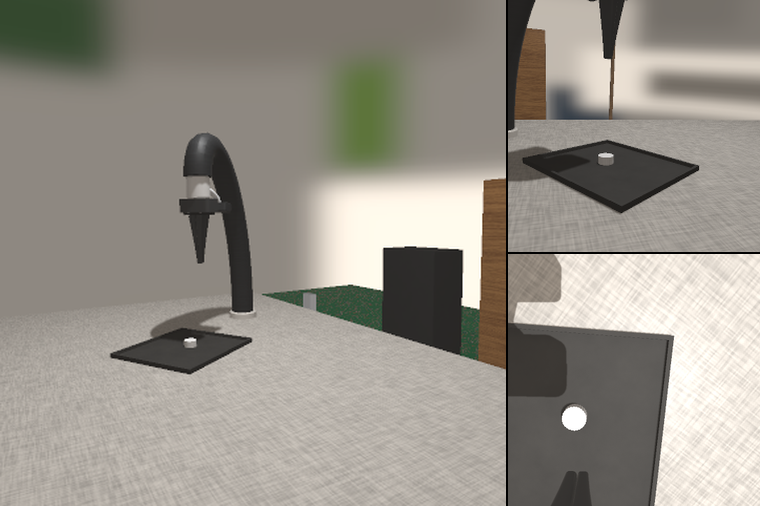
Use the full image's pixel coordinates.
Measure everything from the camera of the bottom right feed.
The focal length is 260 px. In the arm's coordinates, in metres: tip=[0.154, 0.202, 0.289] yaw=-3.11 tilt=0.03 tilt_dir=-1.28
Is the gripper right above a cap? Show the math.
Cap: pixel (574, 417)
Going straight down, the gripper lands at: (591, 398)
Error right in the image ≈ -0.021 m
Error up in the image ≈ -0.021 m
Image right, in the arm's axes = (cos(yaw), sin(yaw)) = (cos(-3.11), sin(-3.11)) = (-1.000, -0.032)
Image up, in the arm's axes = (-sin(yaw), cos(yaw)) = (0.032, -1.000)
Move = error right · image right + error up · image up = -0.021 · (-1.000, -0.032) + (-0.021) · (0.032, -1.000) = (0.020, 0.022) m
Goal = tip + move = (0.154, 0.202) + (0.020, 0.022) = (0.174, 0.224) m
Length of the move = √(0.020² + 0.022²) = 0.030 m
Lined up (within 0.02 m)? 0.030 ≥ 0.02, so no
